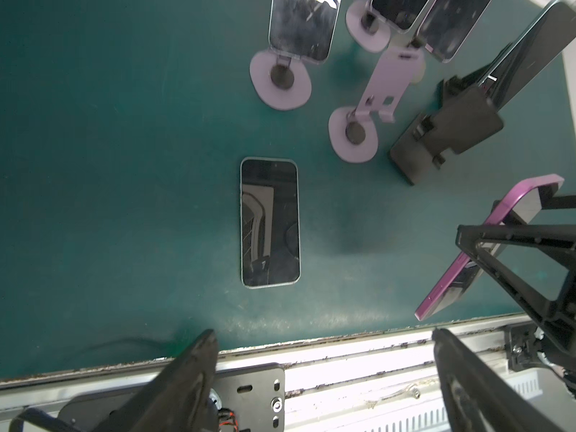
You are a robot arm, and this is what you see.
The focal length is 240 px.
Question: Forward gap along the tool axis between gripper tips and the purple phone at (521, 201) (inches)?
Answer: Approximately 3 in.

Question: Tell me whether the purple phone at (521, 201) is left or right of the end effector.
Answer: Right.

